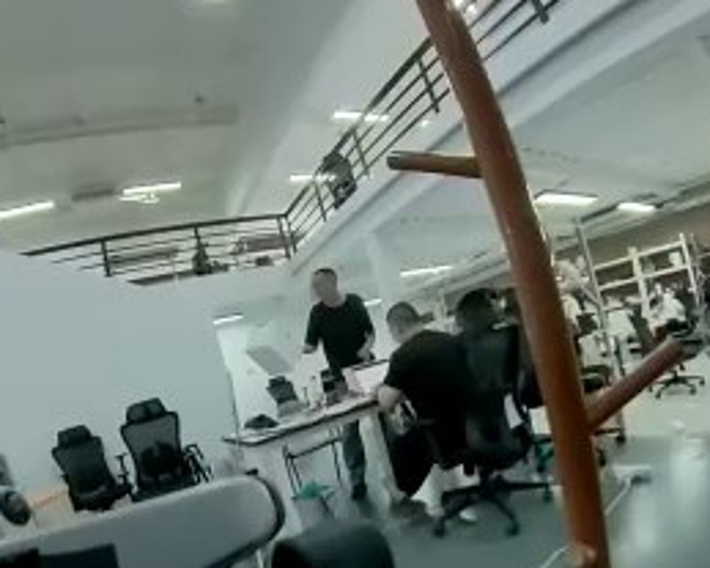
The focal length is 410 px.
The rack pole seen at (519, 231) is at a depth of 0.32 m.
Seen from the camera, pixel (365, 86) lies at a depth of 4.81 m.
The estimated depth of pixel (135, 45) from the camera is 4.59 m.
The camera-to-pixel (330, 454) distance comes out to 3.44 m.
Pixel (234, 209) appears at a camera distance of 6.87 m.
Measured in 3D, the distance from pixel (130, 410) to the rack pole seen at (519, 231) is 3.83 m.
